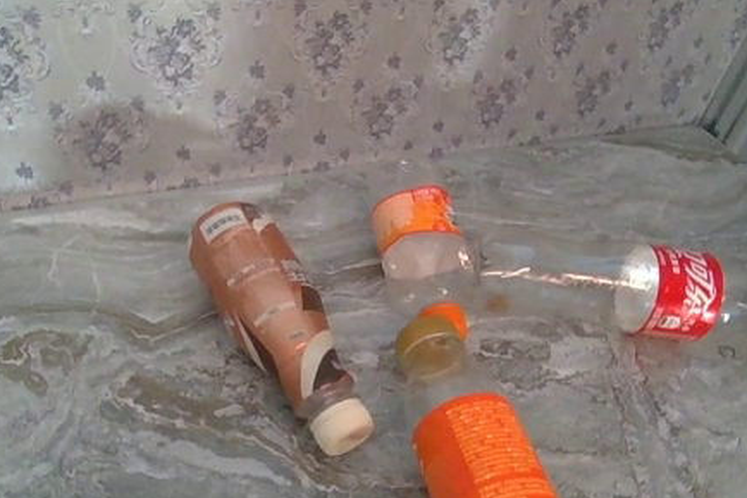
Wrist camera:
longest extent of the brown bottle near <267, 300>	17 cm.
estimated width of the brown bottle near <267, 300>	5 cm.
